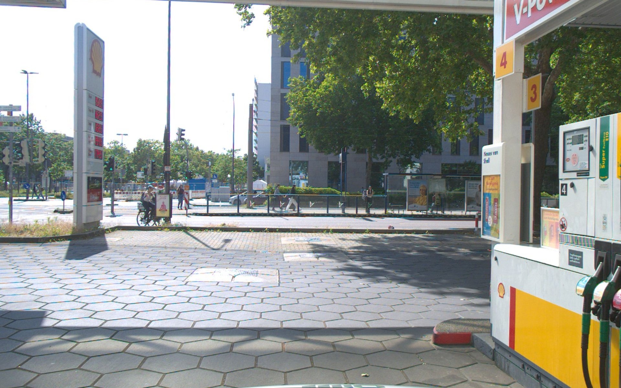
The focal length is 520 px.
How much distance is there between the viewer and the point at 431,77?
692 inches

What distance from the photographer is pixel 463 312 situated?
6.70m

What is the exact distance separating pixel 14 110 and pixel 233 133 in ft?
122

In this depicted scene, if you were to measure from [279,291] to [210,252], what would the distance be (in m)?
5.11

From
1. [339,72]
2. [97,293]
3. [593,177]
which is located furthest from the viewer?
[339,72]

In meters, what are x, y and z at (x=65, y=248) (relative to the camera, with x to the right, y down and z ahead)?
(-6.00, 1.33, 12.51)

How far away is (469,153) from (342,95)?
2617 centimetres

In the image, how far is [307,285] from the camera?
8563 mm

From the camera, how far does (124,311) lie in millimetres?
6459

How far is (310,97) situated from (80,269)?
45.2 m

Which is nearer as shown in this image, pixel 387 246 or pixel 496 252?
pixel 496 252

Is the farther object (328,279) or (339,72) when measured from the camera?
(339,72)

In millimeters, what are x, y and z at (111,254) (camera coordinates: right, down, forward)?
(-4510, 1350, 11527)

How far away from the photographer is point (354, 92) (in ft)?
167

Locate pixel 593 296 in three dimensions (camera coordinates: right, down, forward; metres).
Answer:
(1.65, 0.60, 3.10)

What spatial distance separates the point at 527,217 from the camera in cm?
485

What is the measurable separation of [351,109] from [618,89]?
1388 inches

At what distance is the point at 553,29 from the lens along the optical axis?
175 inches

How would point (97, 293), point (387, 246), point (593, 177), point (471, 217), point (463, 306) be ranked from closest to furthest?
point (593, 177)
point (463, 306)
point (97, 293)
point (387, 246)
point (471, 217)

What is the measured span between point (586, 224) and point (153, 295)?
19.3ft

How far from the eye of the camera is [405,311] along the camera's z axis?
22.5ft

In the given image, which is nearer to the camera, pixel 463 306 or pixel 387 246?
pixel 463 306

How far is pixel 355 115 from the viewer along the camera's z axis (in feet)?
174
